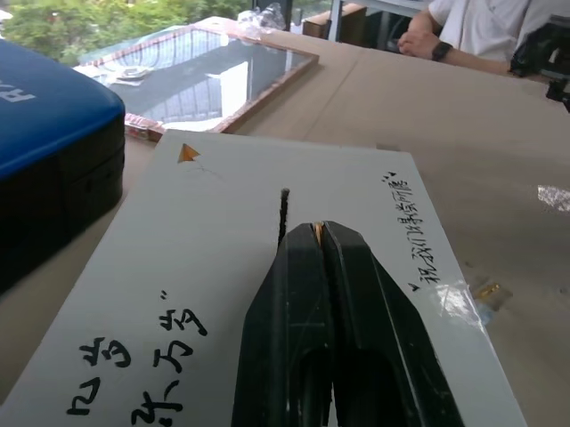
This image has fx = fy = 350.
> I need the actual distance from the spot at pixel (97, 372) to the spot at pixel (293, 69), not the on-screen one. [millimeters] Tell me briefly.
Somewhere around 574 millimetres.
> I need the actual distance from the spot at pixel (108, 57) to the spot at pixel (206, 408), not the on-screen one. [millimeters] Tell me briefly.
Somewhere around 607 millimetres.
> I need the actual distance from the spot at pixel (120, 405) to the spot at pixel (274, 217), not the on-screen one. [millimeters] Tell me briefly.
Somewhere around 76 millimetres.
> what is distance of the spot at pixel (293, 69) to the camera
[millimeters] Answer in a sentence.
It's 585 millimetres away.
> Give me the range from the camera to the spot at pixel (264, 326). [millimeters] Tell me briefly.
Looks like 63 millimetres.
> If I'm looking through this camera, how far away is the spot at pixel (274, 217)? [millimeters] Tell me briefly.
Approximately 133 millimetres.
